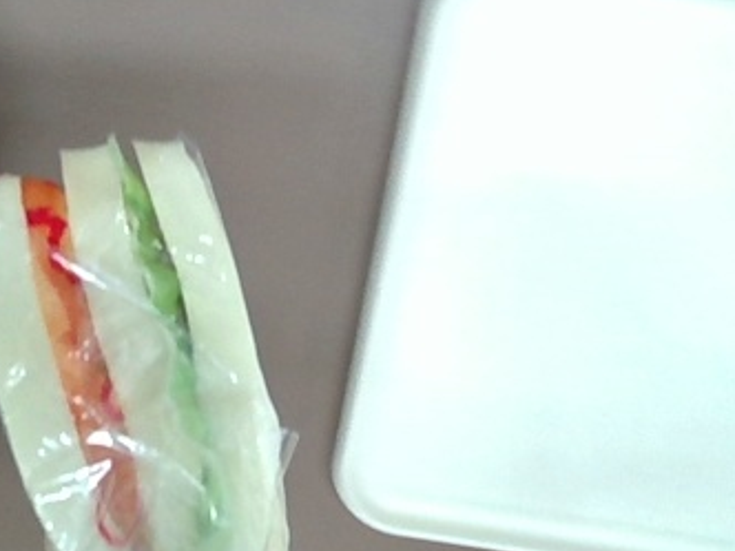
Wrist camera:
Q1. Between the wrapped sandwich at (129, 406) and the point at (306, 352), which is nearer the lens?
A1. the wrapped sandwich at (129, 406)

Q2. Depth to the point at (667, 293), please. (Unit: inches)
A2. 15.2 inches

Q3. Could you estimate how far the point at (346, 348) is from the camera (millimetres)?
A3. 391 millimetres

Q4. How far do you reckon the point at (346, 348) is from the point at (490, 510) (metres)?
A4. 0.108 metres

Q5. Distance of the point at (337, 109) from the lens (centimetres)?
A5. 35.8 centimetres

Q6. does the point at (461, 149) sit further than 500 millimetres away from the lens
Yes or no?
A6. no

